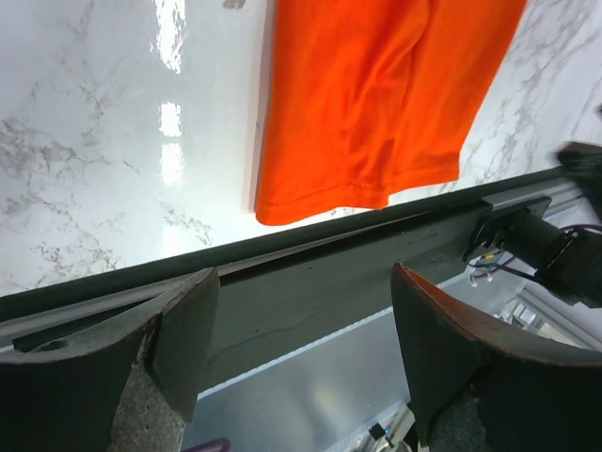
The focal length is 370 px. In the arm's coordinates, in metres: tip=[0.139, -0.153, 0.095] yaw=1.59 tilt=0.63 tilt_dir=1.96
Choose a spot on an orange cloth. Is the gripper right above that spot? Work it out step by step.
Orange cloth: pixel (381, 82)
Where the gripper would land: (211, 177)
Gap right in the picture ≈ 0.114 m
Gap up in the picture ≈ 0.037 m
Picture right, in the arm's axes = (cos(yaw), sin(yaw)) = (cos(1.59), sin(1.59)) = (-0.019, 1.000)
Picture up, in the arm's axes = (-sin(yaw), cos(yaw)) = (-1.000, -0.019)
Move = gap right · picture right + gap up · picture up = 0.114 · (-0.019, 1.000) + 0.037 · (-1.000, -0.019) = (-0.039, 0.113) m
Target = tip + move = (0.139, -0.153) + (-0.039, 0.113) = (0.100, -0.040) m
Distance to move = √((-0.039)² + 0.113²) = 0.120 m
Lined up (within 0.02 m)? 0.120 ≥ 0.02, so no
